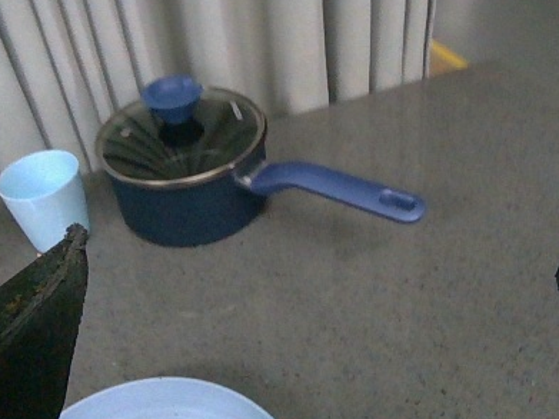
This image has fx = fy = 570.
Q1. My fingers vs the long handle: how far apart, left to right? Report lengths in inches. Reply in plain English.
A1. Centering the tool tip on the long handle calls for a sideways translation of 2.2 in to the right.

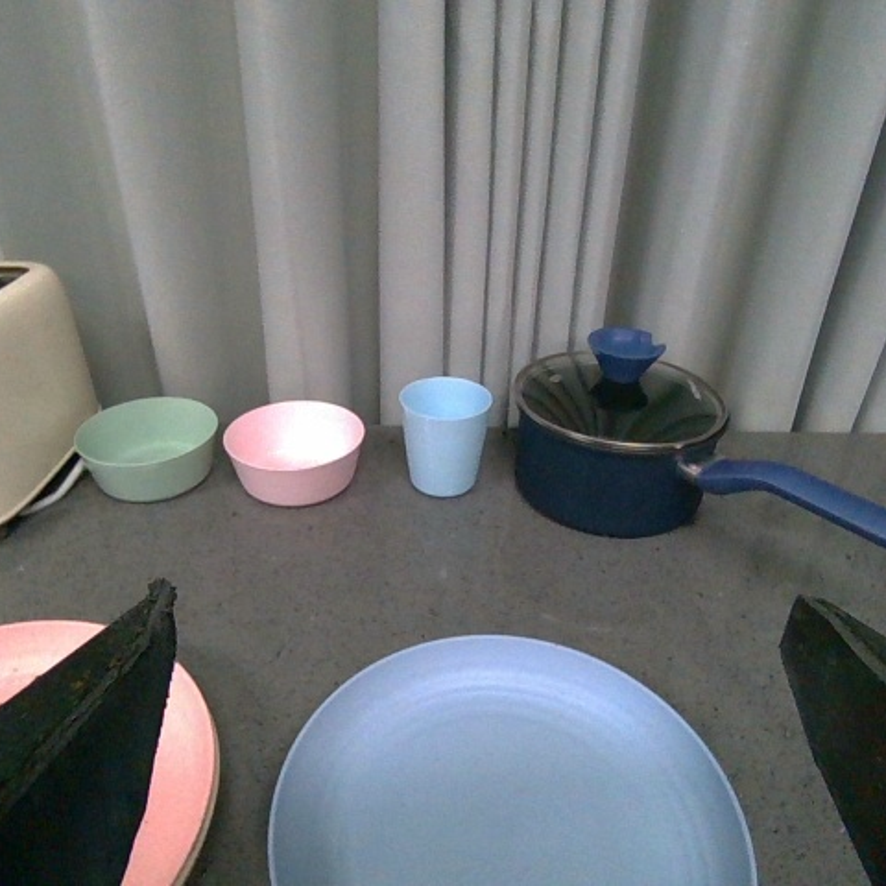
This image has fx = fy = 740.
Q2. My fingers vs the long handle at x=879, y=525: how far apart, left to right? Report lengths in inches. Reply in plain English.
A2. Centering the tool tip on the long handle at x=879, y=525 calls for a sideways translation of 10.5 in to the right.

